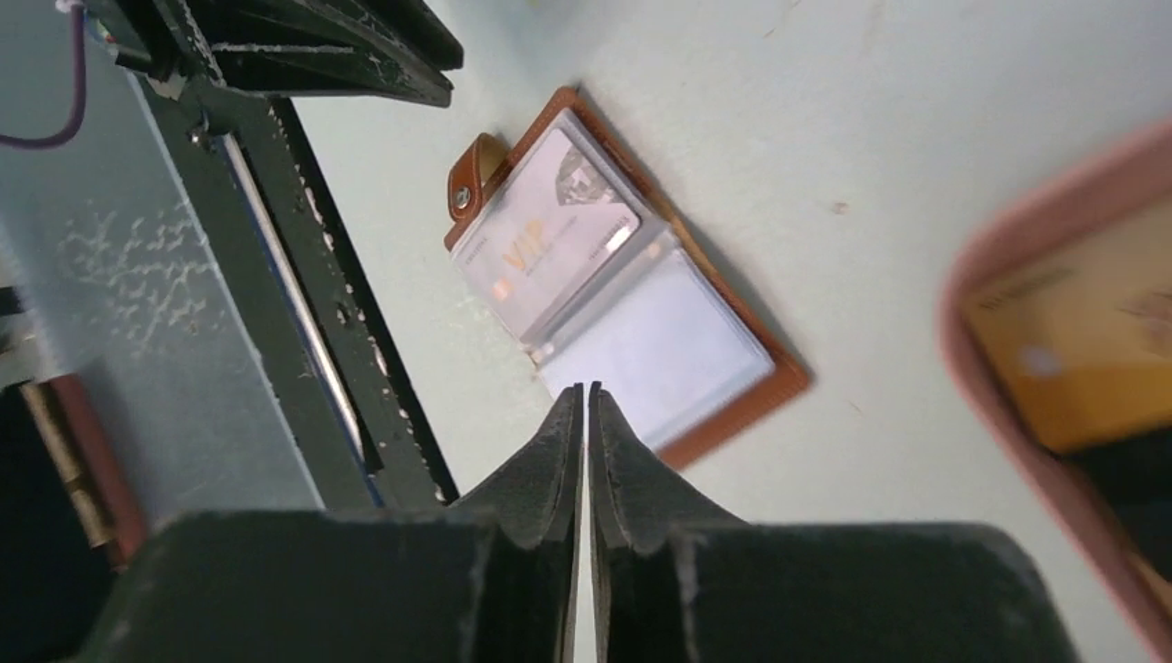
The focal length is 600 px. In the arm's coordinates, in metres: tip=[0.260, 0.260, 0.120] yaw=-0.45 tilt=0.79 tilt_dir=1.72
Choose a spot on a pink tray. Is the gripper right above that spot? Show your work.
Pink tray: pixel (1080, 203)
Spot straight below the gripper: (711, 318)
Error right in the picture: about 0.106 m
Error up in the picture: about 0.047 m
Picture right, in the arm's axes = (cos(yaw), sin(yaw)) = (cos(-0.45), sin(-0.45)) = (0.900, -0.435)
Picture up, in the arm's axes = (-sin(yaw), cos(yaw)) = (0.435, 0.900)
Move = error right * picture right + error up * picture up = 0.106 * (0.900, -0.435) + 0.047 * (0.435, 0.900) = (0.116, -0.004) m
Target = tip + move = (0.260, 0.260) + (0.116, -0.004) = (0.376, 0.256) m
Length of the move = sqrt(0.116^2 + (-0.004)^2) = 0.116 m
Lined up (within 0.02 m)? 0.116 >= 0.02, so no
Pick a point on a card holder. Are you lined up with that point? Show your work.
Card holder: pixel (677, 263)
Spot straight below the gripper: (711, 318)
Error right in the picture: about -0.015 m
Error up in the picture: about 0.020 m
Picture right, in the arm's axes = (cos(yaw), sin(yaw)) = (cos(-0.45), sin(-0.45)) = (0.900, -0.435)
Picture up, in the arm's axes = (-sin(yaw), cos(yaw)) = (0.435, 0.900)
Move = error right * picture right + error up * picture up = -0.015 * (0.900, -0.435) + 0.020 * (0.435, 0.900) = (-0.005, 0.025) m
Target = tip + move = (0.260, 0.260) + (-0.005, 0.025) = (0.255, 0.285) m
Length of the move = sqrt((-0.005)^2 + 0.025^2) = 0.025 m
Lined up (within 0.02 m)? 0.025 >= 0.02, so no
